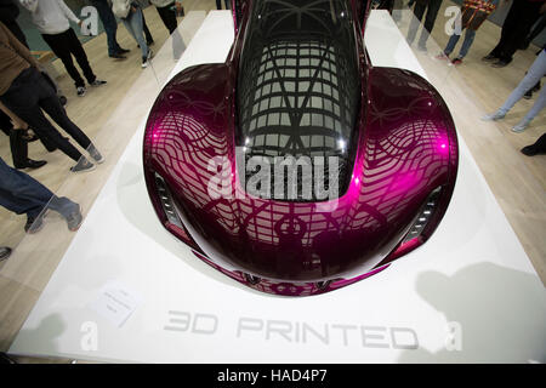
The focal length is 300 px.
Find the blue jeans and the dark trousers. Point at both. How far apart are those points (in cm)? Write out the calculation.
Blue jeans: pixel (136, 29), depth ≈ 424.3 cm
Dark trousers: pixel (66, 53), depth ≈ 389.0 cm
Gap in the image plane ≈ 90.3 cm
Depth gap = 424.3 - 389.0 = 35.3 cm
Distance = sqrt(gap in the image plane^2 + depth gap^2) = sqrt(90.3^2 + 35.3^2) = 97.0 cm
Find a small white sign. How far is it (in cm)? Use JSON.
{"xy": [115, 303], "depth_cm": 183.1}
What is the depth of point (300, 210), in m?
1.51
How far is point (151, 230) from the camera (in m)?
2.11
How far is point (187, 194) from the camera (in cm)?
159.1
